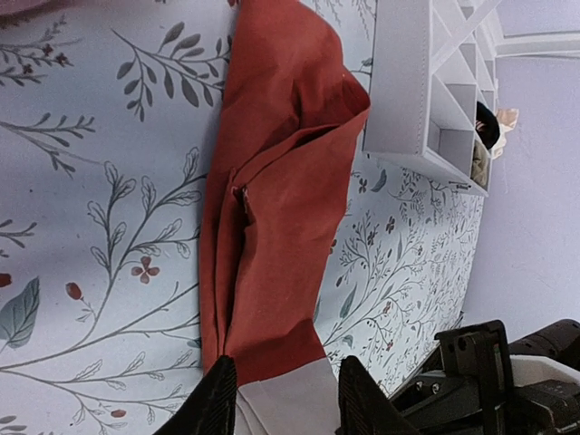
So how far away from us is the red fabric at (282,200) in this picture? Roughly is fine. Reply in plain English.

Seen from the camera, the red fabric at (282,200) lies at a depth of 16 cm.

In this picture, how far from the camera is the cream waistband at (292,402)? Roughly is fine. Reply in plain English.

Seen from the camera, the cream waistband at (292,402) lies at a depth of 15 cm.

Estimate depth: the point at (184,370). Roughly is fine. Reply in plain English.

The scene depth at the point at (184,370) is 14 cm.

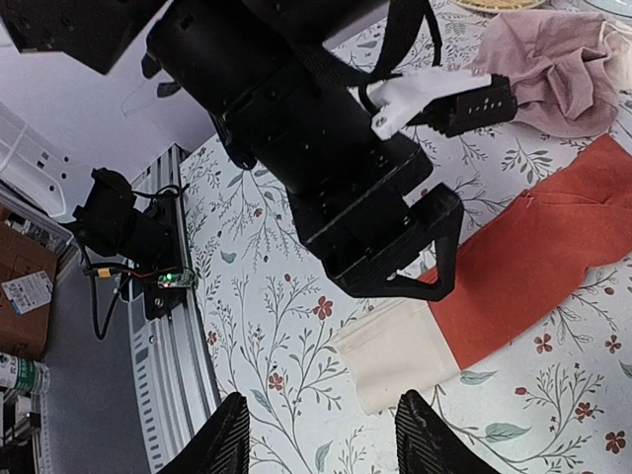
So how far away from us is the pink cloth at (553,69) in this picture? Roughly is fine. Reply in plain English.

Seen from the camera, the pink cloth at (553,69) lies at a depth of 23 cm.

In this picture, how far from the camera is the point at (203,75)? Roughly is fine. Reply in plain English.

Seen from the camera, the point at (203,75) lies at a depth of 12 cm.

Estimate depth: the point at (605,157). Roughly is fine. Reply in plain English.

The scene depth at the point at (605,157) is 19 cm.

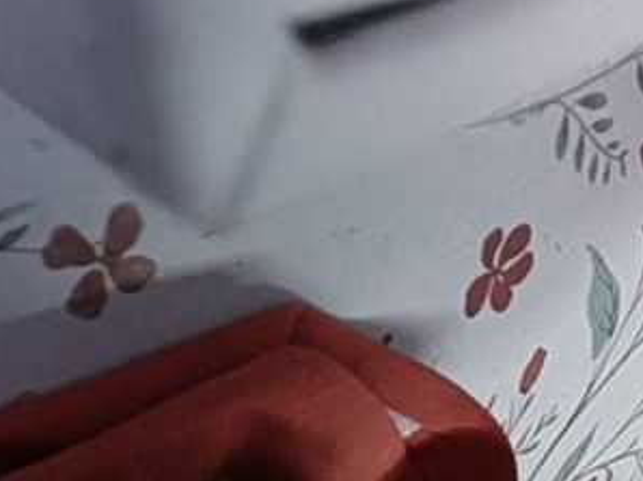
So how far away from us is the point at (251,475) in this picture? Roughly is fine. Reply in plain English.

Seen from the camera, the point at (251,475) lies at a depth of 8 cm.

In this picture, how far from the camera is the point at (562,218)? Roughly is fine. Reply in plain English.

Seen from the camera, the point at (562,218) lies at a depth of 13 cm.

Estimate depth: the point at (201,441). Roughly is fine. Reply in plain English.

The scene depth at the point at (201,441) is 8 cm.

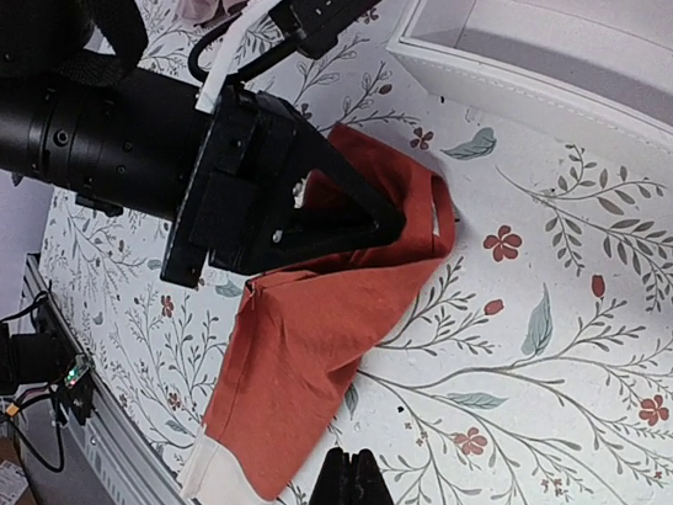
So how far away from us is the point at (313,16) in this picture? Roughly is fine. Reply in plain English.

Seen from the camera, the point at (313,16) lies at a depth of 13 cm.

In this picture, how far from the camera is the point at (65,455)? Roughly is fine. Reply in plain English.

Seen from the camera, the point at (65,455) lies at a depth of 45 cm.

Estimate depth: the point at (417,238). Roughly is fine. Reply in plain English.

The scene depth at the point at (417,238) is 19 cm.

